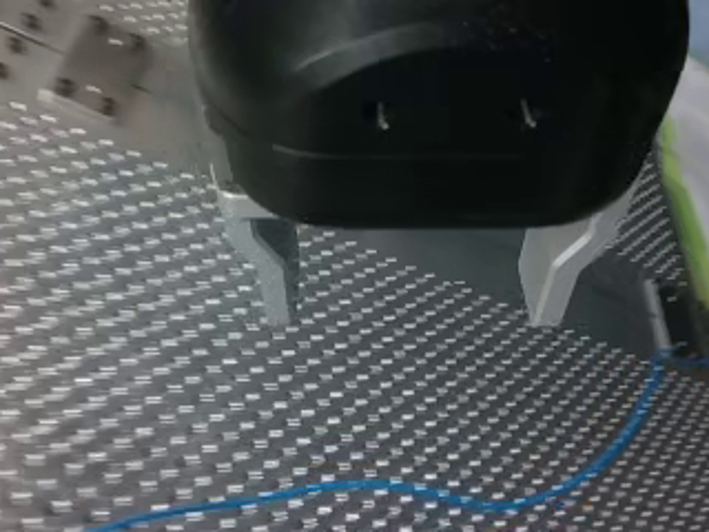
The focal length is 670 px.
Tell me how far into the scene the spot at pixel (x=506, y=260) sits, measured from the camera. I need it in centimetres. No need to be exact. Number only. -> 65
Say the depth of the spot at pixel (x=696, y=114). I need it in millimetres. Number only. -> 1134
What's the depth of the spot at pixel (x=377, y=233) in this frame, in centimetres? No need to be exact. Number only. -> 57
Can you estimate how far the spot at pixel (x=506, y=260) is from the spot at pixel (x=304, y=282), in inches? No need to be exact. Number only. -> 9
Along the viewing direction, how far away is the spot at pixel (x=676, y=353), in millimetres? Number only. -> 700
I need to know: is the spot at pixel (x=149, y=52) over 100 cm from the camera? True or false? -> False
